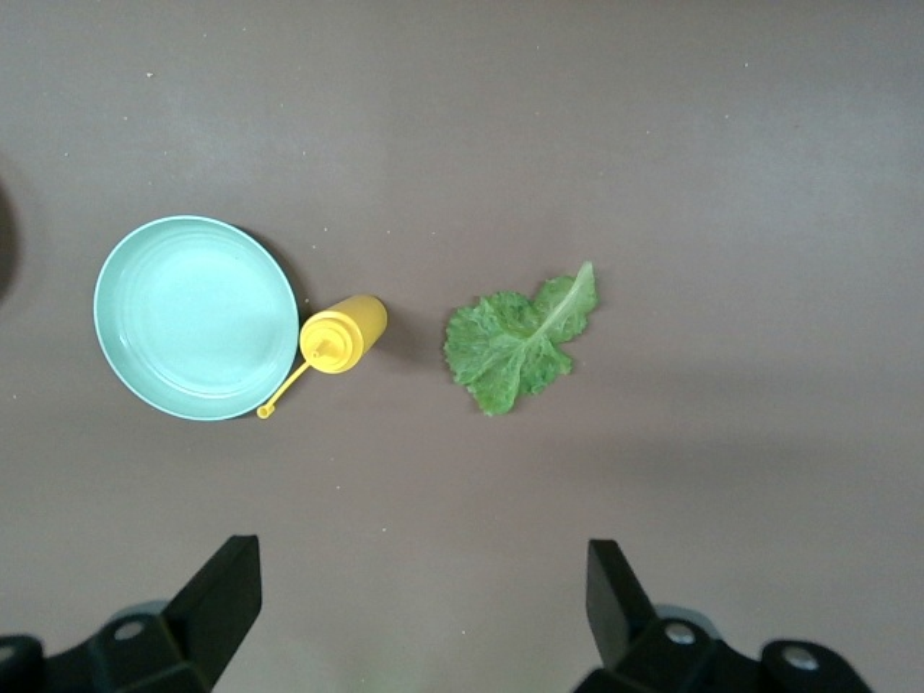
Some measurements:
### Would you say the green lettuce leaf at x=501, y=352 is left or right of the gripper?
Right

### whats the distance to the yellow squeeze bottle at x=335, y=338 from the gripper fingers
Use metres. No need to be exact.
0.26 metres

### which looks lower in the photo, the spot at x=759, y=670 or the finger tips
The spot at x=759, y=670

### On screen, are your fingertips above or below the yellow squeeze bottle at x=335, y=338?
Below

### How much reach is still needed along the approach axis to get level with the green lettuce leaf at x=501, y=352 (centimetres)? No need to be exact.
38 centimetres

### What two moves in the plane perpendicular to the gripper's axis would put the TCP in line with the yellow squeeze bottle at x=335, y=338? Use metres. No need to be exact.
Left by 0.08 metres / up by 0.04 metres

